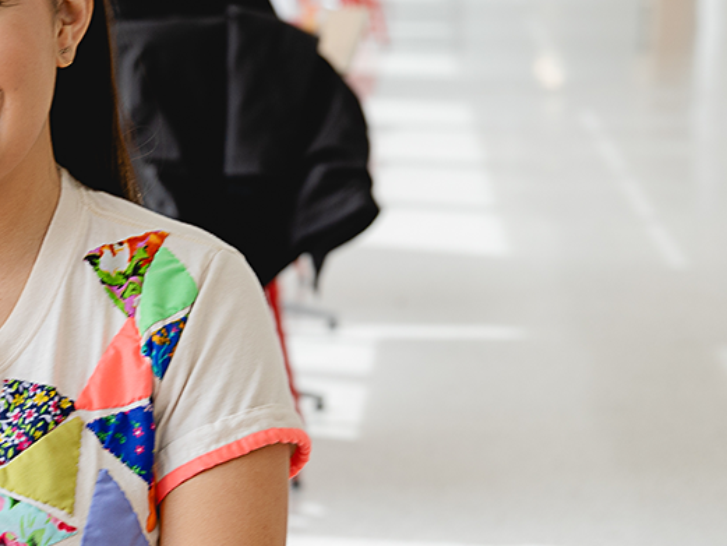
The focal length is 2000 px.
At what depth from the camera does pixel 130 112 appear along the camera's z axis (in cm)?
327

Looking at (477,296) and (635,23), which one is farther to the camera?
(635,23)

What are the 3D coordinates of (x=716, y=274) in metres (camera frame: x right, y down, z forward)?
(0.96, 0.01, 5.83)

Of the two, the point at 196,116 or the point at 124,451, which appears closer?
the point at 124,451

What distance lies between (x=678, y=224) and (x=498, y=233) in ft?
1.87

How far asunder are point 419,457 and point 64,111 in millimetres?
2595

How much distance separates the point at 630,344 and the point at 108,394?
372 cm

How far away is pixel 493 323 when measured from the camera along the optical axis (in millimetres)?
5297

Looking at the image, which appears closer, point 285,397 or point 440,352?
point 285,397

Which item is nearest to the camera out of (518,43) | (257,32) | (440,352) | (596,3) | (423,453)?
(257,32)

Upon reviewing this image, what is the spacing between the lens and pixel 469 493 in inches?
158

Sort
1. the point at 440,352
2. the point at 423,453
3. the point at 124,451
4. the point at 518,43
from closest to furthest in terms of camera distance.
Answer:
the point at 124,451 → the point at 423,453 → the point at 440,352 → the point at 518,43

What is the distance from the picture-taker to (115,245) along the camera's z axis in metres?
1.55

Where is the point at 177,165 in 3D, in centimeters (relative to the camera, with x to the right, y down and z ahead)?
(-30, -18, 329)

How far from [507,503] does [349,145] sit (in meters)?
0.91

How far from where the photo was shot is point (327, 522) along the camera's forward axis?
3849 mm

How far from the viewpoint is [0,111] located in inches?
62.1

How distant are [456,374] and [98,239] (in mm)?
3297

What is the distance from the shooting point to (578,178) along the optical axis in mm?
7346

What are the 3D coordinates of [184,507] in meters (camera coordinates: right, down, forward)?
(-0.13, 0.17, 1.49)

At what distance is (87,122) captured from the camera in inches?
67.7

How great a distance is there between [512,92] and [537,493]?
554 centimetres

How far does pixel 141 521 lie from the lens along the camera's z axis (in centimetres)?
149
